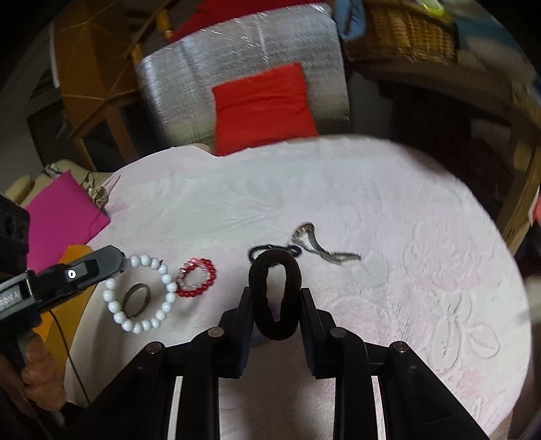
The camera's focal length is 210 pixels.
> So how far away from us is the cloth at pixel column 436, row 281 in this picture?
18.4 centimeters
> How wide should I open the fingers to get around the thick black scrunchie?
2.7 centimeters
